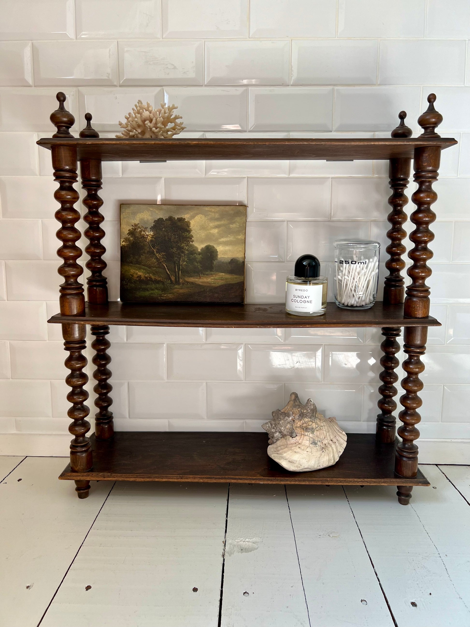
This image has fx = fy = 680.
Is the separation between the top wooden shelf at (244, 150) and the camera under 65 centimetres?
=> no
Depth estimate for the glass jar at (356, 273), please. (Unit: cm)
=> 101.0 centimetres
The white coral piece — depth (cm)?
=> 95.4 centimetres
What's the distance from my viewpoint to point (22, 492) (cm)?
=> 106.3 centimetres
